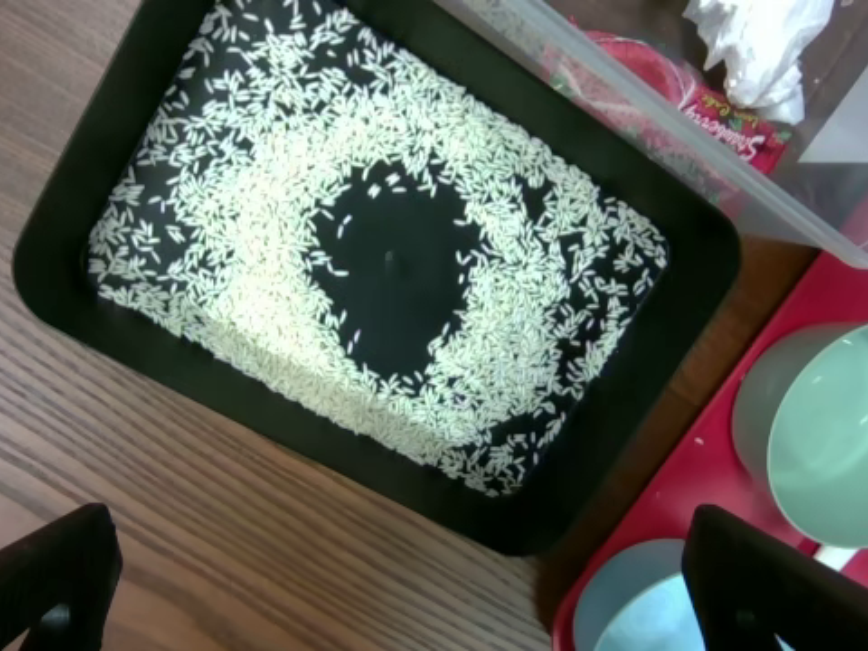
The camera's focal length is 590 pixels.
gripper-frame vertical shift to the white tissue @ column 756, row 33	up by 3in
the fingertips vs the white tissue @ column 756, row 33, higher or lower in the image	lower
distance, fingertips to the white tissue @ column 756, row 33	11in
